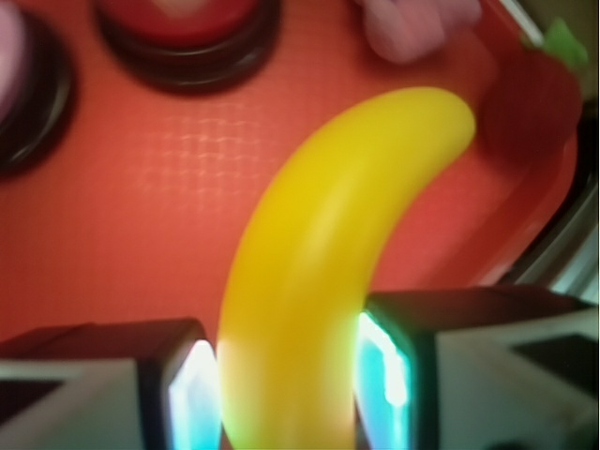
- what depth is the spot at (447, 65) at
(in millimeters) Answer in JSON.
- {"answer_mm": 165}
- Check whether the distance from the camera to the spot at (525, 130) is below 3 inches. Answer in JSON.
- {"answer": false}
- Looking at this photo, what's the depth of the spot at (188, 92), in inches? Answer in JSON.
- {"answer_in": 5.8}
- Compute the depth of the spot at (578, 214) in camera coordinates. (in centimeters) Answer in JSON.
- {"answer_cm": 16.9}
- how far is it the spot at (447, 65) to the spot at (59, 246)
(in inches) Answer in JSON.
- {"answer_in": 8.7}
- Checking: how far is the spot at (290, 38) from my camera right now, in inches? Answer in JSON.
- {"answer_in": 6.0}
